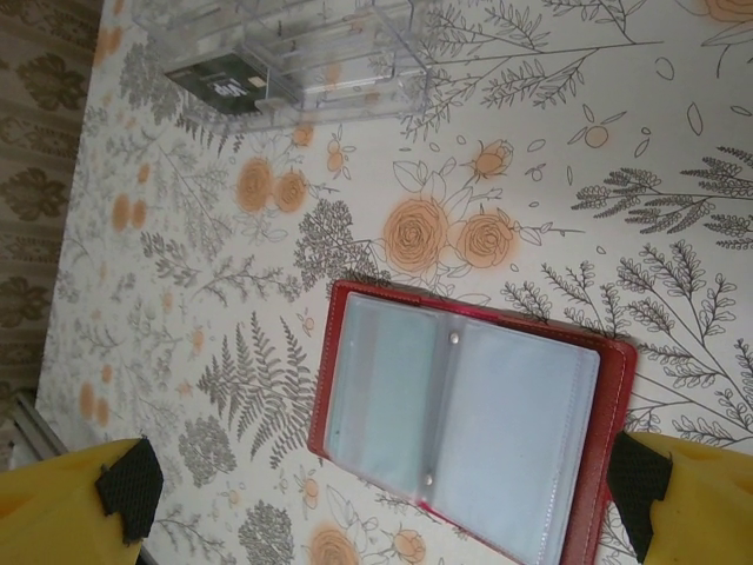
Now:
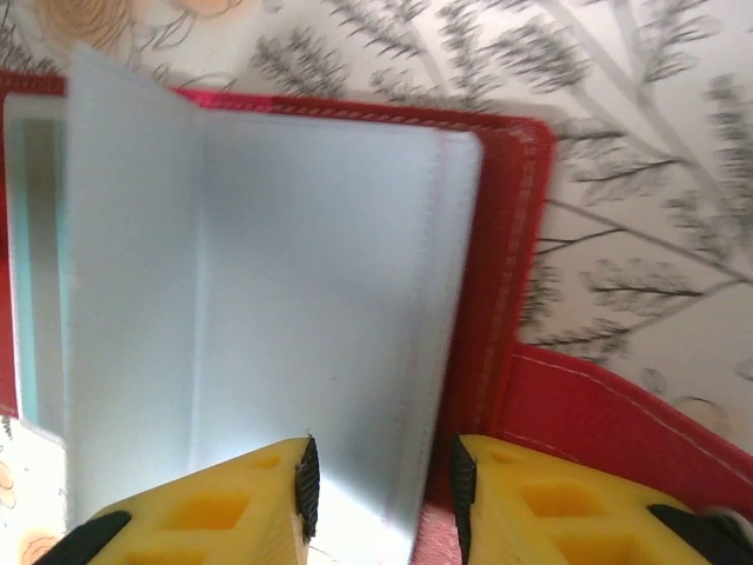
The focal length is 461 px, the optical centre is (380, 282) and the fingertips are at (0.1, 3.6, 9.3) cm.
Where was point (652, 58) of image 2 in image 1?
[707, 325]
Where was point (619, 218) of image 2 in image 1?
[691, 396]
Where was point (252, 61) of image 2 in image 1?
[501, 291]
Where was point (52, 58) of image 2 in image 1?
[388, 270]
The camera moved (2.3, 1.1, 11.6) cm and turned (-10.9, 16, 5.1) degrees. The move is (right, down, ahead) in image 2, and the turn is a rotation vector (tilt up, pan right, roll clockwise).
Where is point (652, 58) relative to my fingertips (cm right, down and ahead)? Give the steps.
Same point in image 1: (707, 325)
Lens distortion: small
With the camera's turn undone = (707, 325) rotated by (10.9, -16, -5.1) degrees = (541, 217)
Disparity in y = 217 - 58 = 159 px
Pixels from centre = 217 - 282 = -65 px
Depth = (focal length * move down - pixels from centre * move ahead) / disparity = (461 * 1.1 - (-65) * 11.6) / 159 = (507.1 - (-754)) / 159 = 1261.1 / 159 = 7.9 cm
Right of the camera = (x - centre x) * depth / focal length = (652 - 380) * 7.9 / 461 = 4.7 cm
Down from the camera = (y - centre y) * depth / focal length = (58 - 282) * 7.9 / 461 = -3.8 cm
From the fingertips = (right, down, depth) - fingertips = (4.7, -3.8, 7.9) - (0.1, 3.6, 9.3) = (4.6, -7.4, -1.4) cm
If I closed now, would that point be between the fingertips? no
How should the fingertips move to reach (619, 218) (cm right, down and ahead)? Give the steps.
Same point in image 1: (691, 396)
Lens distortion: too large to triangulate
Depth ~ 8.1 cm
Right of the camera = (x - centre x) * depth / focal length = (619 - 380) * 8.1 / 461 = 4.2 cm
Down from the camera = (y - centre y) * depth / focal length = (218 - 282) * 8.1 / 461 = -1.1 cm
From the fingertips = (right, down, depth) - fingertips = (4.2, -1.1, 8.1) - (0.1, 3.6, 9.3) = (4.1, -4.7, -1.2) cm
If I closed now, would that point be between the fingertips? no
